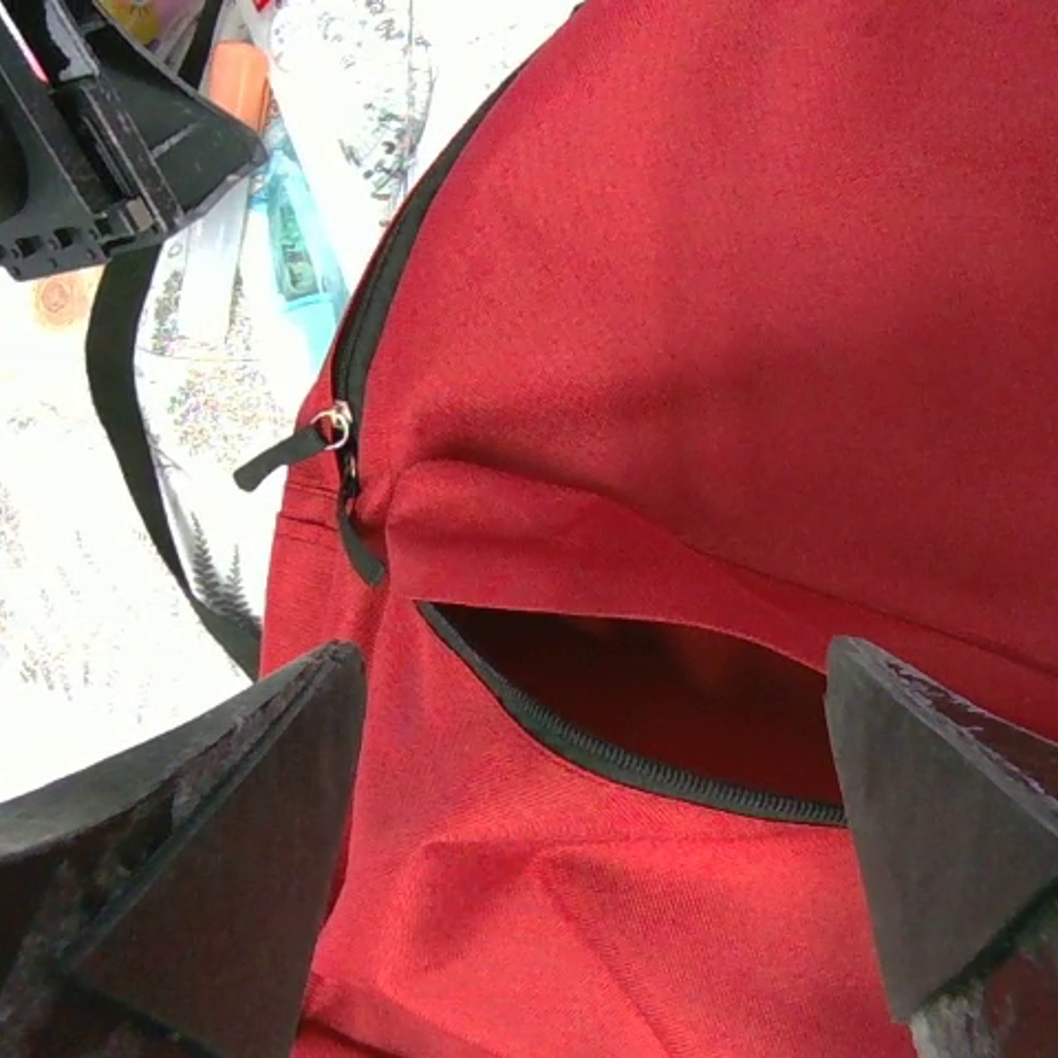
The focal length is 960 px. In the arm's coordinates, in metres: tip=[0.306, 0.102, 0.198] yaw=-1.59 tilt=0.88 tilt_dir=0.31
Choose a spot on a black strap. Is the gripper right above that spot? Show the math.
Black strap: pixel (124, 285)
Going straight down, the gripper lands at: (749, 585)
Offset right in the picture ≈ -0.301 m
Offset up in the picture ≈ 0.116 m
Picture right, in the arm's axes = (cos(yaw), sin(yaw)) = (cos(-1.59), sin(-1.59)) = (-0.019, -1.000)
Picture up, in the arm's axes = (-sin(yaw), cos(yaw)) = (1.000, -0.019)
Move = offset right × picture right + offset up × picture up = -0.301 × (-0.019, -1.000) + 0.116 × (1.000, -0.019) = (0.122, 0.299) m
Target = tip + move = (0.306, 0.102) + (0.122, 0.299) = (0.428, 0.401) m
Distance to move = √(0.122² + 0.299²) = 0.323 m
Lined up (within 0.02 m)? 0.323 ≥ 0.02, so no
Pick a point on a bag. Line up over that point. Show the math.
Bag: pixel (942, 331)
Going straight down, the gripper lands at: (749, 585)
Offset right in the picture ≈ 0.046 m
Offset up in the picture ≈ 0.067 m
Picture right, in the arm's axes = (cos(yaw), sin(yaw)) = (cos(-1.59), sin(-1.59)) = (-0.019, -1.000)
Picture up, in the arm's axes = (-sin(yaw), cos(yaw)) = (1.000, -0.019)
Move = offset right × picture right + offset up × picture up = 0.046 × (-0.019, -1.000) + 0.067 × (1.000, -0.019) = (0.066, -0.047) m
Target = tip + move = (0.306, 0.102) + (0.066, -0.047) = (0.372, 0.055) m
Distance to move = √(0.066² + (-0.047)²) = 0.081 m
Lined up before moving (within 0.02 m)? 0.081 ≥ 0.02, so no
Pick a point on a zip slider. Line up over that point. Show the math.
Zip slider: pixel (325, 430)
Going straight down, the gripper lands at: (749, 585)
Offset right in the picture ≈ -0.143 m
Offset up in the picture ≈ 0.044 m
Picture right, in the arm's axes = (cos(yaw), sin(yaw)) = (cos(-1.59), sin(-1.59)) = (-0.019, -1.000)
Picture up, in the arm's axes = (-sin(yaw), cos(yaw)) = (1.000, -0.019)
Move = offset right × picture right + offset up × picture up = -0.143 × (-0.019, -1.000) + 0.044 × (1.000, -0.019) = (0.047, 0.142) m
Target = tip + move = (0.306, 0.102) + (0.047, 0.142) = (0.353, 0.244) m
Distance to move = √(0.047² + 0.142²) = 0.150 m
Lined up before moving (within 0.02 m)? 0.150 ≥ 0.02, so no
